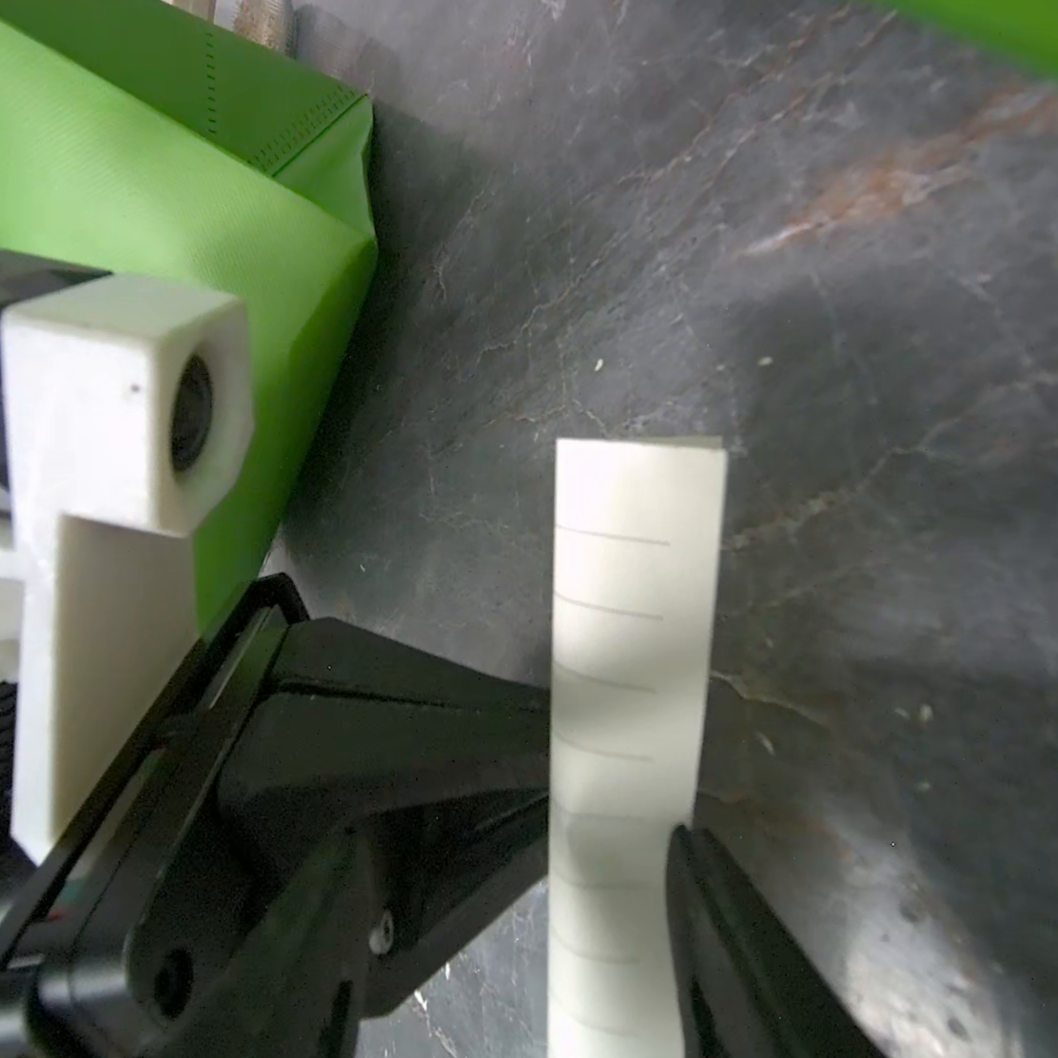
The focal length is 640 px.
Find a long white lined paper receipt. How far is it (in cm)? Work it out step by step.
Position in the image: (638, 498)
Endpoints: (551, 752), (698, 757)
Apparent span = sqrt((698 - 551)**2 + (757 - 752)**2) = 147 px
Physical span ~ 2.2 cm
Depth = focal length * physical span / apparent span = 640 * 2.2 / 147 = 9.6 cm
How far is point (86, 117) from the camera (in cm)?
19.0
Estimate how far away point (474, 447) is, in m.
0.205
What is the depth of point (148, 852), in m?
0.097
